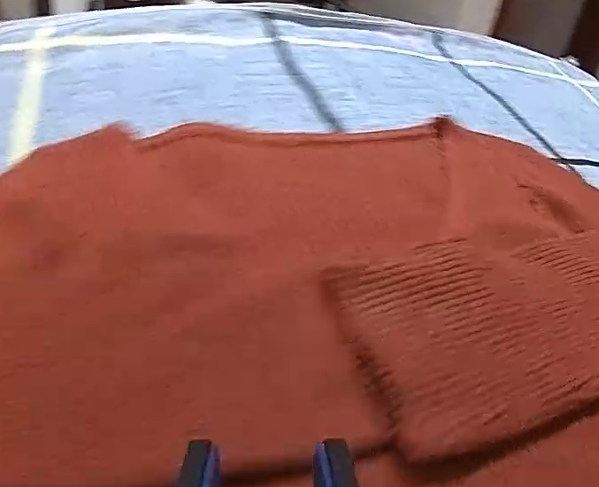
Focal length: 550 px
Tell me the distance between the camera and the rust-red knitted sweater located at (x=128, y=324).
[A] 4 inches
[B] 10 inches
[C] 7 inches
[C]
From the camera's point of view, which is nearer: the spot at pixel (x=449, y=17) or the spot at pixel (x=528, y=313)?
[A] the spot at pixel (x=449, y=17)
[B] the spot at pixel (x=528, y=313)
[B]
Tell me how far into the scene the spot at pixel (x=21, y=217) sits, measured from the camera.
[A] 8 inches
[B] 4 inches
[A]
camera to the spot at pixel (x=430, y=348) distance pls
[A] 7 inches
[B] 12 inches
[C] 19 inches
[A]
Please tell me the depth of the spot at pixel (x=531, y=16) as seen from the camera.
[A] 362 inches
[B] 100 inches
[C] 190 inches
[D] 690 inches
[B]
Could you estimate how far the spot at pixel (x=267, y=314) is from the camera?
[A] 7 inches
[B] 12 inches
[A]
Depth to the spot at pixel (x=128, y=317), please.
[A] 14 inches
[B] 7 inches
[B]
